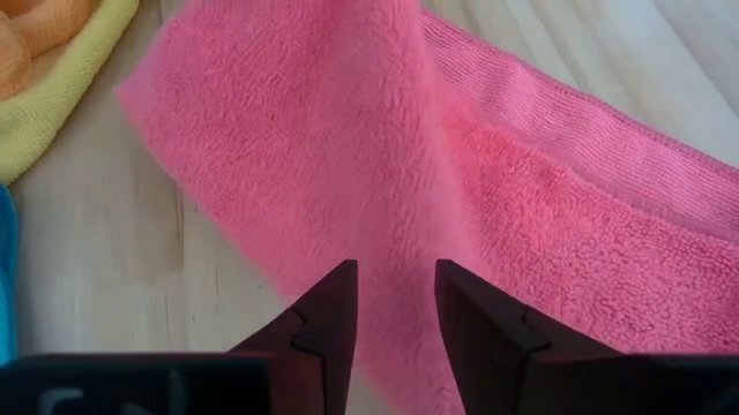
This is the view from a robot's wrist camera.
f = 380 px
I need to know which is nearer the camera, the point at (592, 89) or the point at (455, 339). the point at (455, 339)
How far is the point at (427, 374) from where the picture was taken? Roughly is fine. 13 centimetres
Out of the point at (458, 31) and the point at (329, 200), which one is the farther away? the point at (458, 31)
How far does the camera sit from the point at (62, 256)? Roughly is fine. 17 centimetres
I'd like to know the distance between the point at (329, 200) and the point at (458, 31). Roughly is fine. 11 centimetres
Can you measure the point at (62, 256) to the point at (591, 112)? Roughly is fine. 25 centimetres
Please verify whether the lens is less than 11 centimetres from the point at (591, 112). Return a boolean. false
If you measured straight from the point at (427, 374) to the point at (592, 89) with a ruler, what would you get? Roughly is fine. 15 centimetres
